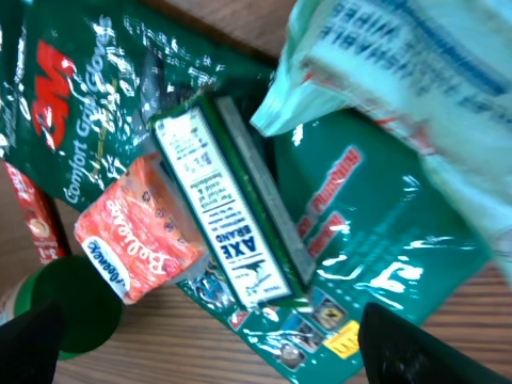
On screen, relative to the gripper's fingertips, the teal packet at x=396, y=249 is higher.
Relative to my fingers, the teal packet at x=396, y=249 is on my right.
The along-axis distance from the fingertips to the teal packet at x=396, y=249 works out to 4.4 cm.
